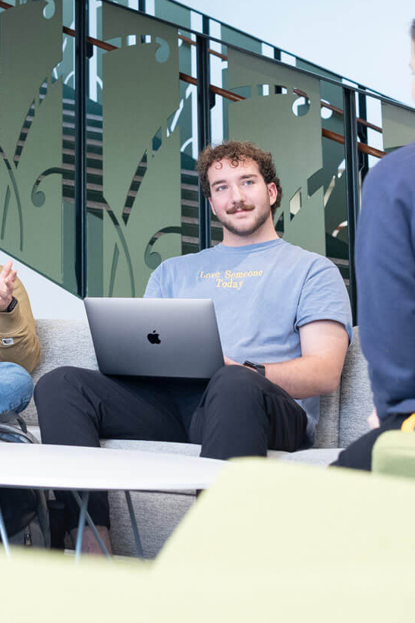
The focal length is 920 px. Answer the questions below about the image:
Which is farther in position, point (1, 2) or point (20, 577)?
point (1, 2)

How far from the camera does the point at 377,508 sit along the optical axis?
1.75 ft

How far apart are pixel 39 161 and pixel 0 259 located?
49 cm

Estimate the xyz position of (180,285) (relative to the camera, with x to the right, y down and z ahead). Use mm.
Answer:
(-83, -81, 2889)

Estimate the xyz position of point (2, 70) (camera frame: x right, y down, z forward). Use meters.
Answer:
(-0.97, -1.15, 4.32)

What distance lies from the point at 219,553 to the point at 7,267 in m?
2.36

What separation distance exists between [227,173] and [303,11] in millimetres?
5543

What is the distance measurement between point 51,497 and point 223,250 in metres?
0.97

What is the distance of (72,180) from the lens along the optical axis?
4.20m

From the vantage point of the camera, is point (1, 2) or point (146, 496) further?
point (1, 2)

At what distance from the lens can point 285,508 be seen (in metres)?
0.55

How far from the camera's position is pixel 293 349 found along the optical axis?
266 centimetres

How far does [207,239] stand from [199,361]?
5.42ft

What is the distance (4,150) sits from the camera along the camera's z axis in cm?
428

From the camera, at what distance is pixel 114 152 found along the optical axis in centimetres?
410

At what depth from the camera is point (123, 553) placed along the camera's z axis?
7.98 ft

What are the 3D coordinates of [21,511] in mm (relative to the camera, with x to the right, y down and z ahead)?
(-451, 484, 2237)

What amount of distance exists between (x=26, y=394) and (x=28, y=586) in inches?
98.7

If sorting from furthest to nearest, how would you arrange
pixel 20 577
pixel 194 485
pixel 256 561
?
1. pixel 194 485
2. pixel 256 561
3. pixel 20 577

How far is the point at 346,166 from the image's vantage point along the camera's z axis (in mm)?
3831

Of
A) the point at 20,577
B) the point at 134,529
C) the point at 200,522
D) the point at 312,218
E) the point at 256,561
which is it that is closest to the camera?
the point at 20,577

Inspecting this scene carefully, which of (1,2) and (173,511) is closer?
(173,511)

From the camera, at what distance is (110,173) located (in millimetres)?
4099
